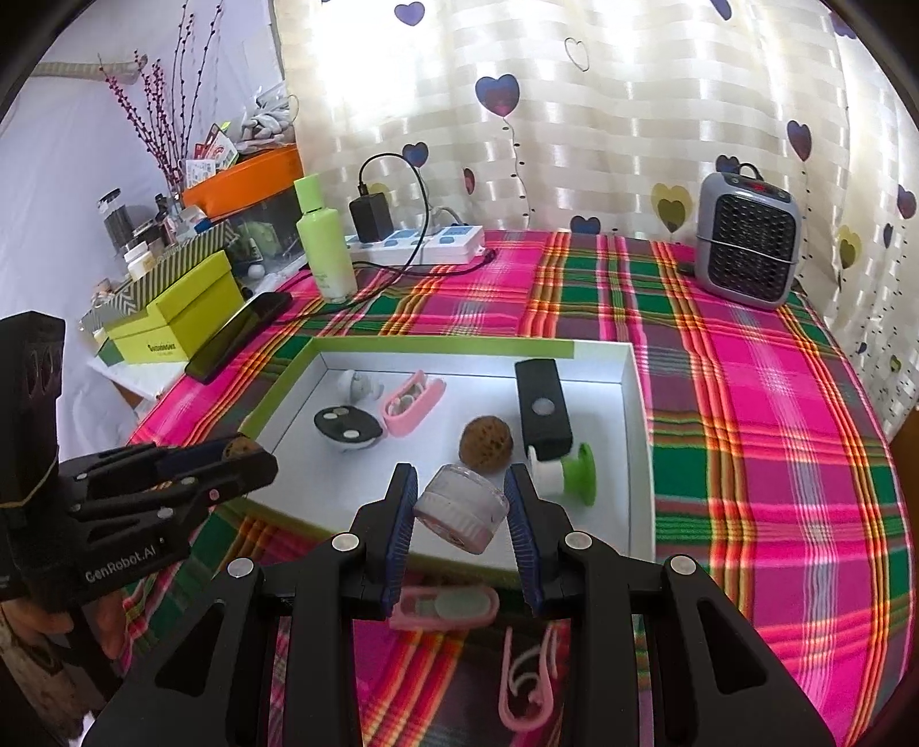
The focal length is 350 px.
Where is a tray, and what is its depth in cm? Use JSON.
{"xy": [320, 488], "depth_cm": 20.6}
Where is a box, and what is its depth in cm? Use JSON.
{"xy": [180, 320], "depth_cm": 35.9}
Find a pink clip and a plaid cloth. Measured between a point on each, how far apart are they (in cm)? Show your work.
Pink clip: pixel (413, 400), depth ≈ 23.4 cm
Plaid cloth: pixel (745, 392), depth ≈ 19.9 cm
Difference across the image ≈ 24.4 cm
Depth difference = 23.4 - 19.9 = 3.5 cm
Total distance = √(difference across the image² + depth difference²) = √(24.4² + 3.5²) = 24.6 cm
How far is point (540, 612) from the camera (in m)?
0.066
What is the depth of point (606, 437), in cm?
19.9
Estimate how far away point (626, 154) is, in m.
0.374
